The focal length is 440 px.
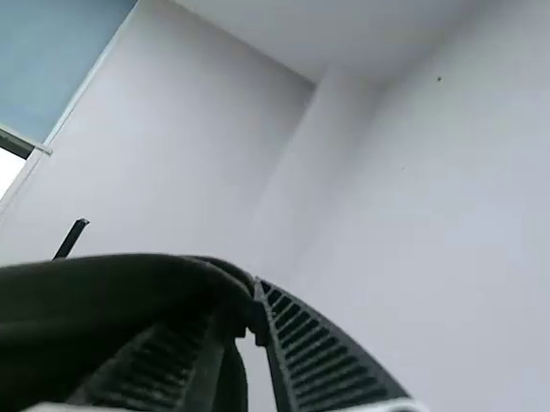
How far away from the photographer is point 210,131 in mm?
1477

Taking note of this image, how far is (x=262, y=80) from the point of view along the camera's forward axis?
154.2 cm

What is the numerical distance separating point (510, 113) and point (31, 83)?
1526 millimetres

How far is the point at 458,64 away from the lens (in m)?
0.984

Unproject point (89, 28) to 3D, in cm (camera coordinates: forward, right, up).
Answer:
(161.8, -68.7, 65.7)

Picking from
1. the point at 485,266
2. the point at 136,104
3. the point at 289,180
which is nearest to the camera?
the point at 485,266

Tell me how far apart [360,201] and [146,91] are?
34.46 inches

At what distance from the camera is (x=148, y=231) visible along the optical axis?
1367 millimetres

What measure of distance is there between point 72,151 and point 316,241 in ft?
2.819

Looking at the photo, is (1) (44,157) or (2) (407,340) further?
(1) (44,157)

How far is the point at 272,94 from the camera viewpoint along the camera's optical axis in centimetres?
152.6

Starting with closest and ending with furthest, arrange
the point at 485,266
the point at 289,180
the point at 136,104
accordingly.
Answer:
the point at 485,266
the point at 289,180
the point at 136,104

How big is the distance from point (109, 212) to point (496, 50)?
44.71 inches

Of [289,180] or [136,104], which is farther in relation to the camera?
[136,104]

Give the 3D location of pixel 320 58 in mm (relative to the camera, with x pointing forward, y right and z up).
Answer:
(1395, 144, 470)

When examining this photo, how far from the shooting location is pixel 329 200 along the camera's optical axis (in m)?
1.241

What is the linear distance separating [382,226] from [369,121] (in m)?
0.521

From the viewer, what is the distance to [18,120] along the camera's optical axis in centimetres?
150.5

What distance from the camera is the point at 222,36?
62.50 inches

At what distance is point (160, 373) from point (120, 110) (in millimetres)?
1531

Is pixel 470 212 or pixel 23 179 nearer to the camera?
pixel 470 212

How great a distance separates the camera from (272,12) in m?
1.342

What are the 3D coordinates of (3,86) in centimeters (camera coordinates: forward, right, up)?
(154.5, -96.2, 42.5)
